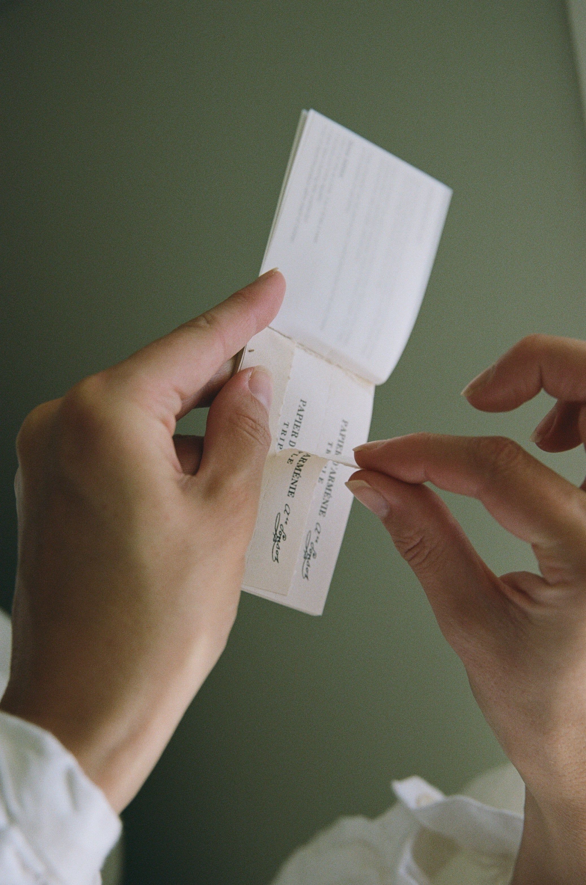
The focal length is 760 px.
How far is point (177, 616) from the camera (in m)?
0.139
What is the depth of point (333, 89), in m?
0.267
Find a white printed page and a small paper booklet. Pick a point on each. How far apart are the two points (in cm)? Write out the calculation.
White printed page: at (352, 246), depth: about 21.6 cm
Small paper booklet: at (332, 341), depth: about 20.9 cm
Offset across the image: about 2.8 cm
Depth offset = 21.6 - 20.9 = 0.7 cm
Straight-line distance = sqrt(offset across the image^2 + depth offset^2) = sqrt(2.8^2 + 0.7^2) = 2.9 cm
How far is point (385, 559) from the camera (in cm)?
27.6
